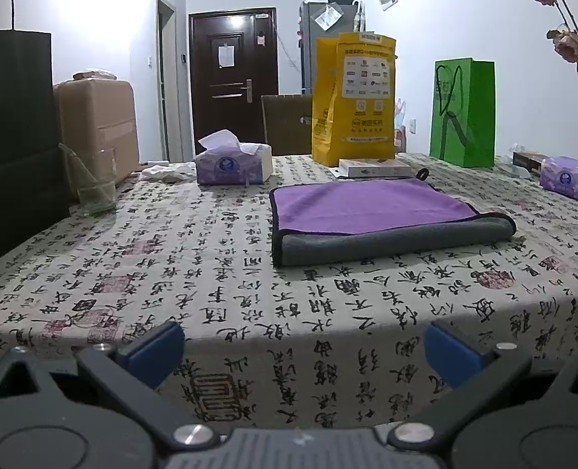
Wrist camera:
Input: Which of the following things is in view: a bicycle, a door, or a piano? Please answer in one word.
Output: Door
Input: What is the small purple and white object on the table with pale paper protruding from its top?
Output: It appears to be a tissue box.
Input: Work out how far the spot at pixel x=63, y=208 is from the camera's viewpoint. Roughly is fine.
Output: 56 centimetres
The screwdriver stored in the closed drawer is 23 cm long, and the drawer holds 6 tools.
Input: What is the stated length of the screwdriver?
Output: 23 cm
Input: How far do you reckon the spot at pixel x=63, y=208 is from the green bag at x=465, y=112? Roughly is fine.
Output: 88 centimetres
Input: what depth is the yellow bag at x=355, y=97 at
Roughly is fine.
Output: 78 centimetres
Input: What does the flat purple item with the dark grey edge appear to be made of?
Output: It appears to be made of fabric.
